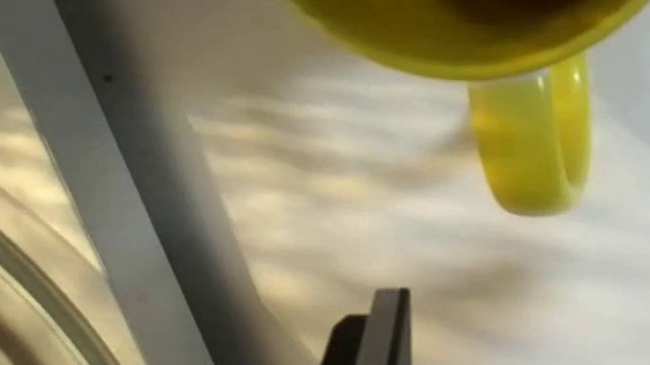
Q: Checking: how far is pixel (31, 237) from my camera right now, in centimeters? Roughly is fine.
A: 24 cm
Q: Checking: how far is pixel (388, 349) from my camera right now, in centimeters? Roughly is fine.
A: 13 cm
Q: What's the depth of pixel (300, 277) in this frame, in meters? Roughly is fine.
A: 0.27 m
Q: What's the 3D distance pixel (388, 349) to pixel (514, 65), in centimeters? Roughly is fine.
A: 5 cm
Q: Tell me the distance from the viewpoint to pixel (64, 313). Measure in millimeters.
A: 241 mm
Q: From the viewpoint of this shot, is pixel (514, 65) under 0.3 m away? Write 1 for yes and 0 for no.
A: 1
